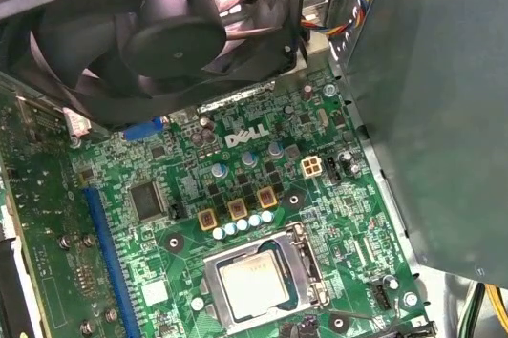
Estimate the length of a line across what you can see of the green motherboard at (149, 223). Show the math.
Physical span ≈ 18.0 cm
Edge pixels: (24, 253), (370, 171)
Span in the image = √((370 − 24)² + (253 − 171)²) = 356 px
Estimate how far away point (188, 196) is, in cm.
22.7
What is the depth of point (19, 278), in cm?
15.2
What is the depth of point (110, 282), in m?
0.207
